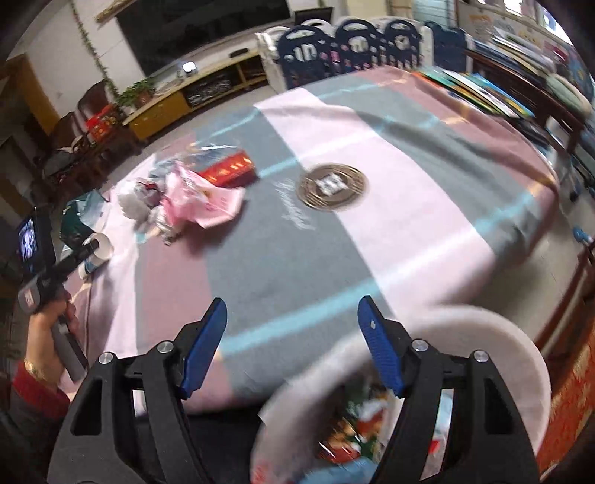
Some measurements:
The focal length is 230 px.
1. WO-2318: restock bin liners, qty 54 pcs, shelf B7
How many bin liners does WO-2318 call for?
WO-2318 calls for 54 pcs of bin liners.
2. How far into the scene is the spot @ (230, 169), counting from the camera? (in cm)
30.3
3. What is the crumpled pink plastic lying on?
The striped tablecloth
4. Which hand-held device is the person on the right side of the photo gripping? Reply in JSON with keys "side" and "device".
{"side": "left, not right", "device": "black hand-held device with a small lit screen"}
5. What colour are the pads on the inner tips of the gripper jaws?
The pads on the jaw tips are blue.
